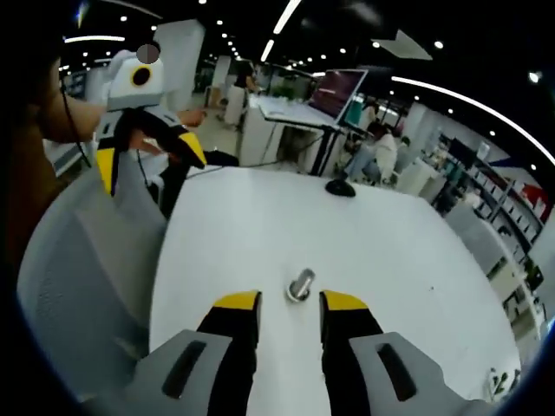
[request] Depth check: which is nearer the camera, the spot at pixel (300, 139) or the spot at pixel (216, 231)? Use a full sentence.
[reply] Between the spot at pixel (300, 139) and the spot at pixel (216, 231), the one closer to the camera is the spot at pixel (216, 231).
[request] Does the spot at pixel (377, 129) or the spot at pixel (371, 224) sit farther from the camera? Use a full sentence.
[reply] Comparing the spot at pixel (371, 224) and the spot at pixel (377, 129), the more distant object is the spot at pixel (377, 129).
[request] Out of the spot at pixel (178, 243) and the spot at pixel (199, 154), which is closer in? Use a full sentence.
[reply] Weighing the spot at pixel (178, 243) against the spot at pixel (199, 154) for camera distance, the nearer is the spot at pixel (199, 154).
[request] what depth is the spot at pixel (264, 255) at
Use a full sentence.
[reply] In camera coordinates, the spot at pixel (264, 255) has a depth of 31.9 centimetres.
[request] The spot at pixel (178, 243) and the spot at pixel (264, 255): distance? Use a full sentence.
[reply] Measured in 3D, the distance from the spot at pixel (178, 243) to the spot at pixel (264, 255) is 15.7 centimetres.
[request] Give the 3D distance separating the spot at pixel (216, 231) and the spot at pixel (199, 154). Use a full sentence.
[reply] Going straight from the spot at pixel (216, 231) to the spot at pixel (199, 154) covers 19.4 centimetres.
